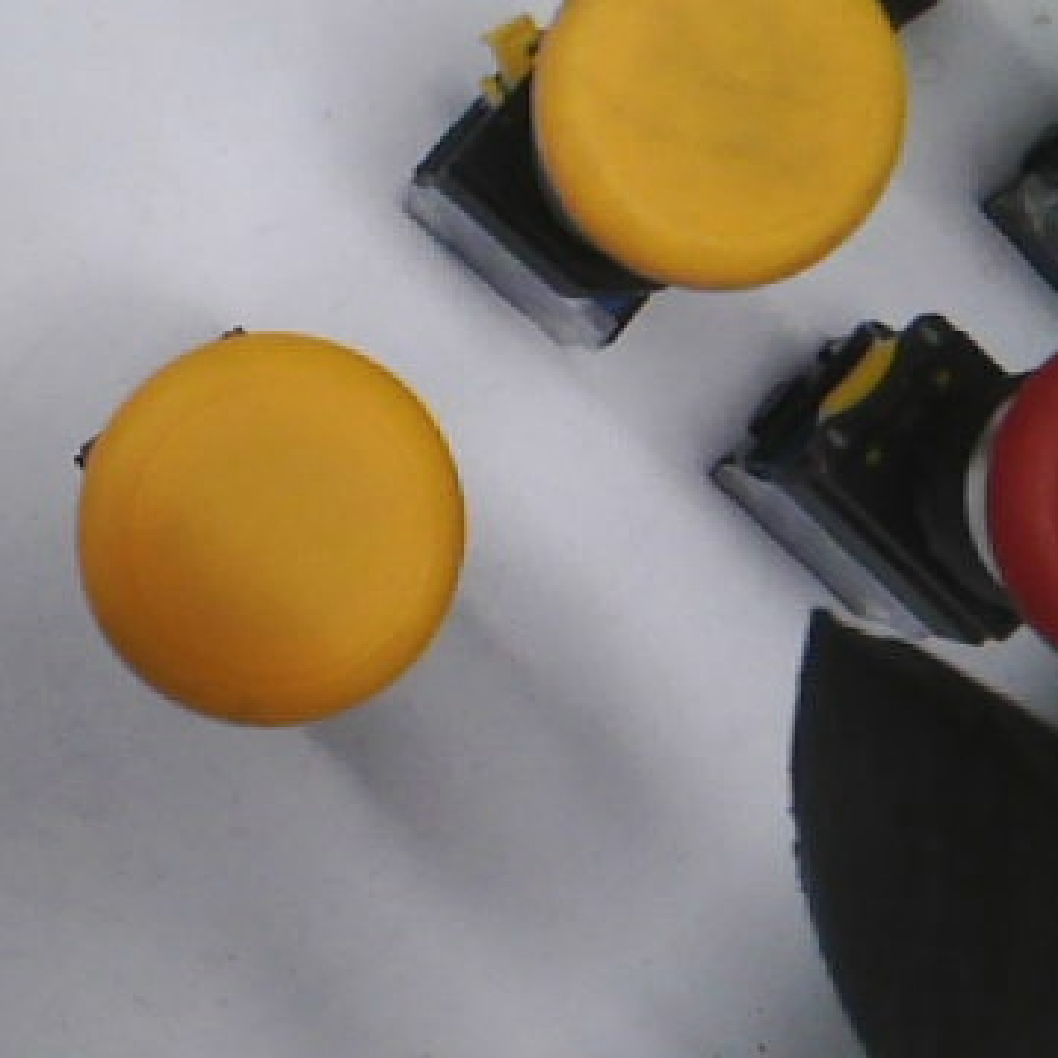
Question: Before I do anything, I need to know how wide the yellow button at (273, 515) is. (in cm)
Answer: 3.7 cm.

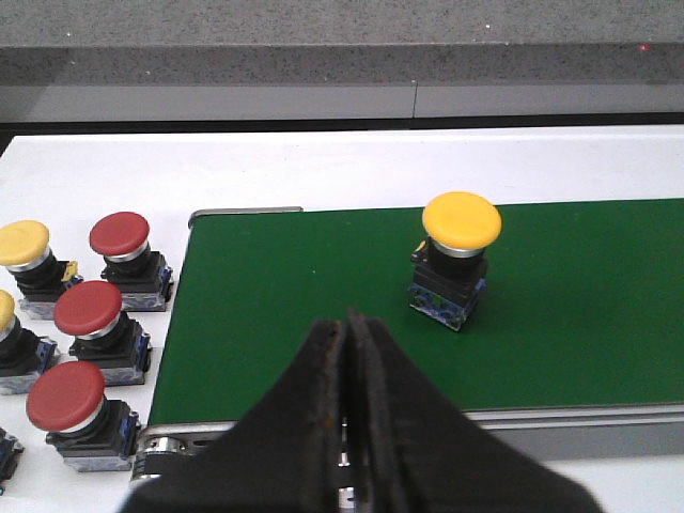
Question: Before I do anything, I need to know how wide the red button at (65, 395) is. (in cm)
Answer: 3.7 cm.

